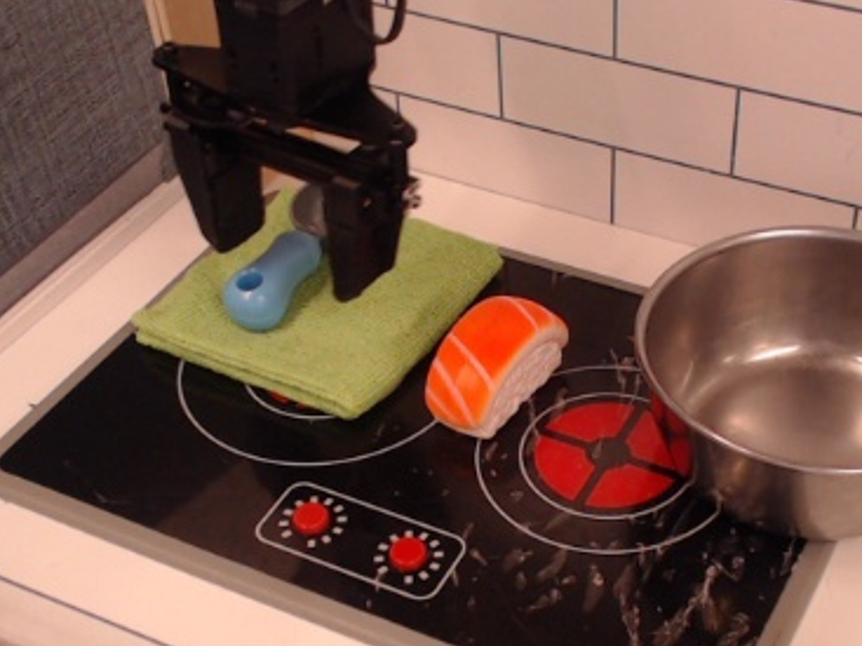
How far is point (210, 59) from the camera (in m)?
0.475
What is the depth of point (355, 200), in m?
0.453
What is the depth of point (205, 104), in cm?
47.8
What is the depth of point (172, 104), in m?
0.487
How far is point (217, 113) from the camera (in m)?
0.485
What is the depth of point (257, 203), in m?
0.516
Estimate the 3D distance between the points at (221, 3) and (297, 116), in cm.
3.9
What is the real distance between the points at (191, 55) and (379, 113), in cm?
7.5
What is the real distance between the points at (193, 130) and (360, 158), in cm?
6.4
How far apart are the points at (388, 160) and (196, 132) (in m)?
0.073
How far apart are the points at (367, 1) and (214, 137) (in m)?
0.070
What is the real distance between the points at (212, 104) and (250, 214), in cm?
4.6
